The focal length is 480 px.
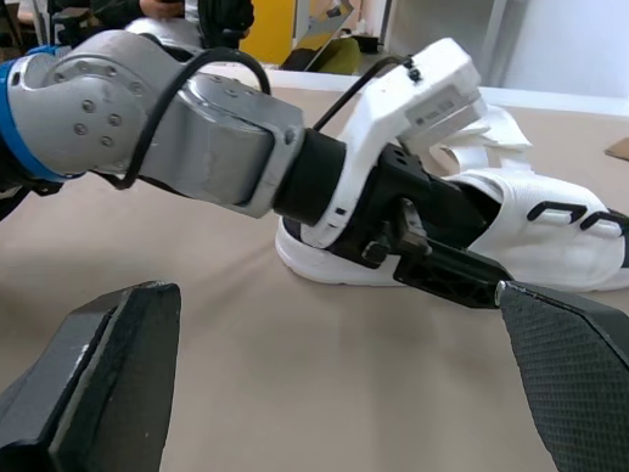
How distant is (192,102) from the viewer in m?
0.215

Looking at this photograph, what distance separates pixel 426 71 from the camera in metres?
0.214

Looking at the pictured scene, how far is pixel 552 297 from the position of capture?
0.087 m

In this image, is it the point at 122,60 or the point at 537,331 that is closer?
the point at 537,331

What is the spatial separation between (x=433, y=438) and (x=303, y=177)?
0.135m

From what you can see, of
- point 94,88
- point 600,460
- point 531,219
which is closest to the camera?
point 600,460

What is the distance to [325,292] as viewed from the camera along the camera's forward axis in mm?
286

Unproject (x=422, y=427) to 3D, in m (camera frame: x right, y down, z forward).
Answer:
(0.049, 0.088, 0.215)

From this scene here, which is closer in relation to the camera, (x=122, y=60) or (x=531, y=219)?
(x=122, y=60)

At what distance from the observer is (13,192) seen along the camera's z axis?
10.17 inches

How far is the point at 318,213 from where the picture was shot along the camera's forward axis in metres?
0.241

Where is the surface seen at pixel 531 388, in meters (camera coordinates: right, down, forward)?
(0.042, 0.030, 0.092)

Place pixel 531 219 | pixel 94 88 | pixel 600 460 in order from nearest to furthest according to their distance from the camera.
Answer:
pixel 600 460, pixel 94 88, pixel 531 219

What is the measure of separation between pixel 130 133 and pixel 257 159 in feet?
0.193

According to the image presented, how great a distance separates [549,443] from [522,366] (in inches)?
0.62

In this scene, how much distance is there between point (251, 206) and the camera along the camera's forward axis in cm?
23.9

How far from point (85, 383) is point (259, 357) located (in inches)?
7.15

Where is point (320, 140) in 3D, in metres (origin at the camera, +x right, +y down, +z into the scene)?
(0.002, -0.047, 0.236)

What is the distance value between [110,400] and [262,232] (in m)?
0.277

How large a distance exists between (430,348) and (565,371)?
182mm

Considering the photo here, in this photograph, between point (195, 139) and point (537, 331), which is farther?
point (195, 139)

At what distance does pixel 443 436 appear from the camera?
0.696ft

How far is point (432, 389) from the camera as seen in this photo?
0.769 ft
